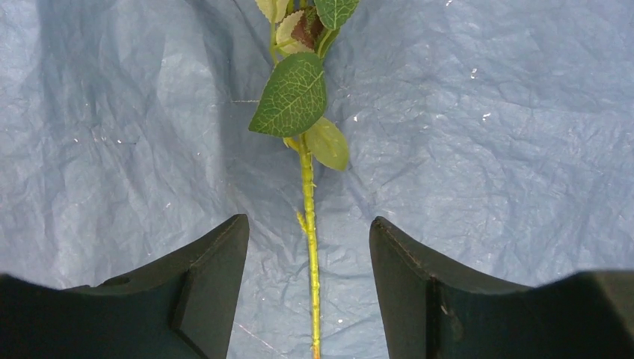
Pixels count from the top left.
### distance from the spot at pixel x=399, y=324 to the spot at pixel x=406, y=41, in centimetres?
14.4 centimetres

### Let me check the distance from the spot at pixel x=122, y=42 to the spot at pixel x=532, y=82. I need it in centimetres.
22.1 centimetres

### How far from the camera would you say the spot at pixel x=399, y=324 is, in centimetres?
9.8 centimetres

